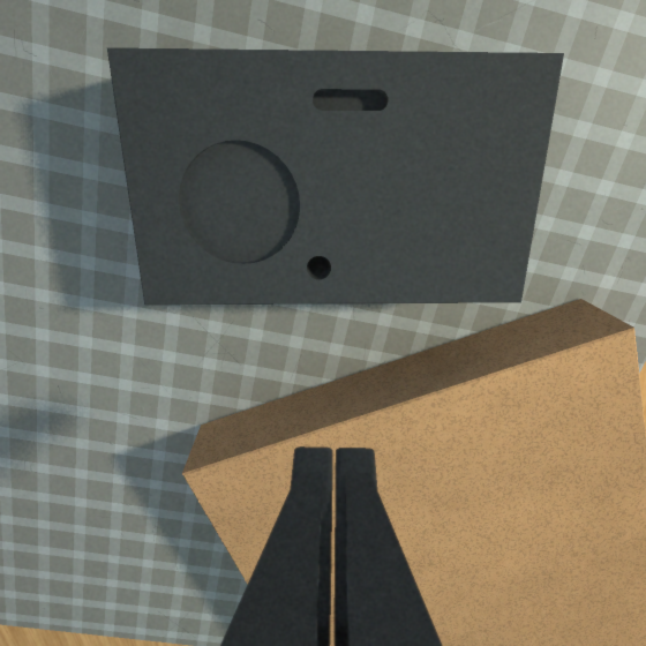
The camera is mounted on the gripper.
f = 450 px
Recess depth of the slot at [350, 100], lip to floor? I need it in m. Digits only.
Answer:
0.006
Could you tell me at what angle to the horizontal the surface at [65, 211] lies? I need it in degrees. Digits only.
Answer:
0
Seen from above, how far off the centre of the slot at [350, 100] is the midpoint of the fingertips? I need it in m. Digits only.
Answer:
0.088
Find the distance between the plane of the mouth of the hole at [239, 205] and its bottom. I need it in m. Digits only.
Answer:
0.003
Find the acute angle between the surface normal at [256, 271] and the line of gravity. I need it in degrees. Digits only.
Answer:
0
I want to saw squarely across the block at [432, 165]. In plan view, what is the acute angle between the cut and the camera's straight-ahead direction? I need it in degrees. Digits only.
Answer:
0
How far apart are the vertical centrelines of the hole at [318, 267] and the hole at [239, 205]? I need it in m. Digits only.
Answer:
0.034
